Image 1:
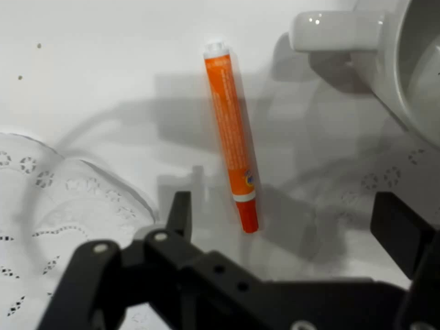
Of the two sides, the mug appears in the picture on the right.
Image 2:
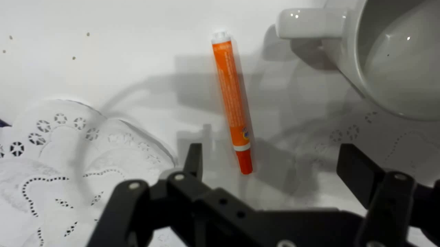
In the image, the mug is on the right.
